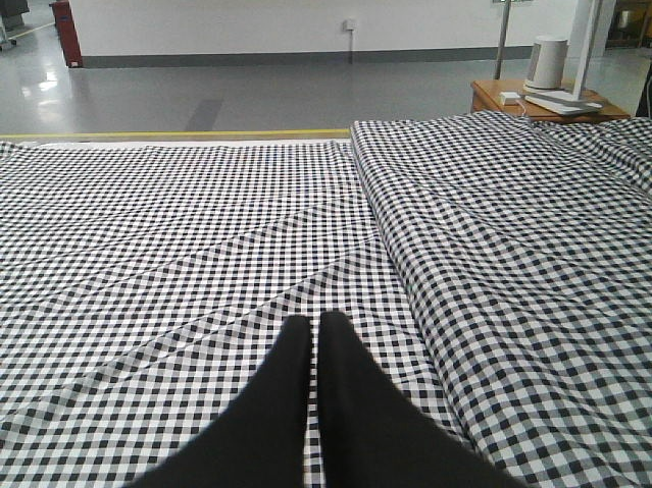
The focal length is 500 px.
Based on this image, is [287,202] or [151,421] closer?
[151,421]

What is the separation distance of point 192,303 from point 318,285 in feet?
0.700

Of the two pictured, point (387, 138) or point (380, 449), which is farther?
point (387, 138)

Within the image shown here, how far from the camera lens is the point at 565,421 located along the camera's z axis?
53.4 cm

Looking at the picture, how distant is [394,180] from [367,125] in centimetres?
37.5

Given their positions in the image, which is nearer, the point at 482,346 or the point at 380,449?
the point at 380,449

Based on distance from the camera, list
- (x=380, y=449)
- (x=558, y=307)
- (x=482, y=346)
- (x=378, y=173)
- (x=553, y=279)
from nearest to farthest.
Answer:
(x=380, y=449) → (x=482, y=346) → (x=558, y=307) → (x=553, y=279) → (x=378, y=173)

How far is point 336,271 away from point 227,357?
26.2 cm

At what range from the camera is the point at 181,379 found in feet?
2.283

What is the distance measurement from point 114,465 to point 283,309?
32.4 cm

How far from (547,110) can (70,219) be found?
1.471 metres

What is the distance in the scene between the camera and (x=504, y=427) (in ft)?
1.789

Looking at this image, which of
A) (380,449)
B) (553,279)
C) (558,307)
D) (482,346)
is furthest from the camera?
(553,279)

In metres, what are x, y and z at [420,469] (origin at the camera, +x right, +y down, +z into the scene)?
(0.011, 0.027, 0.063)

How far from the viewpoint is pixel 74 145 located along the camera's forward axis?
4.868 ft

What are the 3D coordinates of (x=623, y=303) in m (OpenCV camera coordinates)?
(0.388, 0.077, 0.677)

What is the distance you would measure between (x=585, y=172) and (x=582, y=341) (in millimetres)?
543

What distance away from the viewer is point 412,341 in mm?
757

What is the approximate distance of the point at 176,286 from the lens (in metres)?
0.877

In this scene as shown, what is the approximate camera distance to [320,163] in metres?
1.359

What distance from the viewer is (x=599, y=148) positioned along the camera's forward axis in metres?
1.256

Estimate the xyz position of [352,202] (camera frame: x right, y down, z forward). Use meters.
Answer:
(0.060, -0.094, 1.138)

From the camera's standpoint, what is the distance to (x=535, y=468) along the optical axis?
0.503 meters
